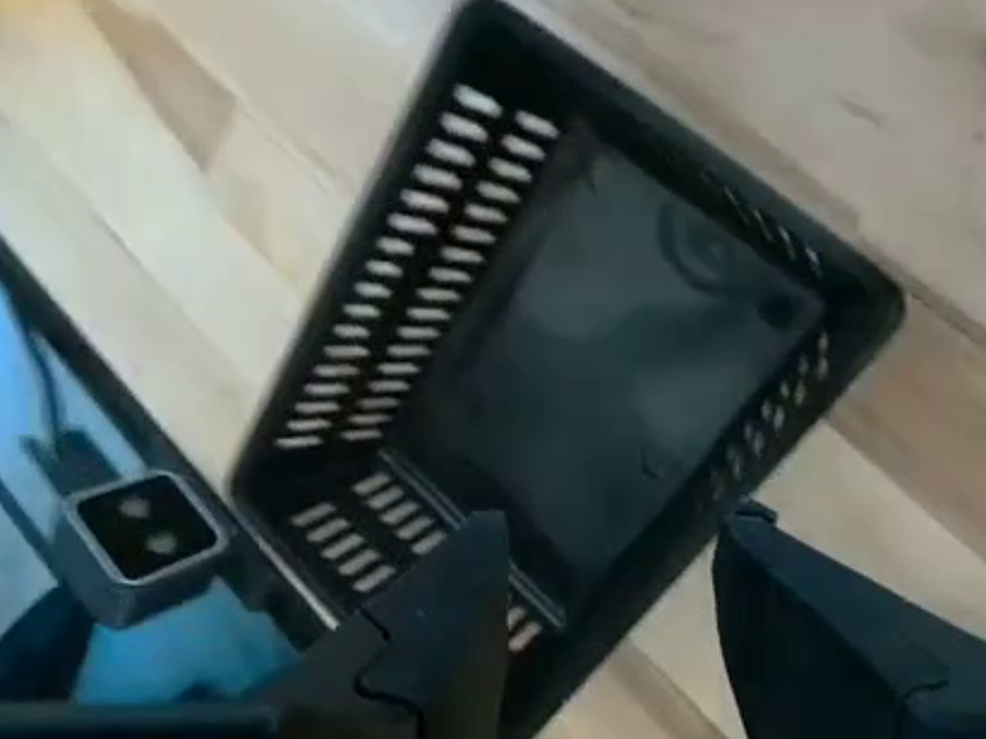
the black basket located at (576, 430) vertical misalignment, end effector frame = 0.030 m down
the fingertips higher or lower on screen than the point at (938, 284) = lower
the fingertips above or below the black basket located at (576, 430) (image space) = below
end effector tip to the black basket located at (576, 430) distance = 0.118 m
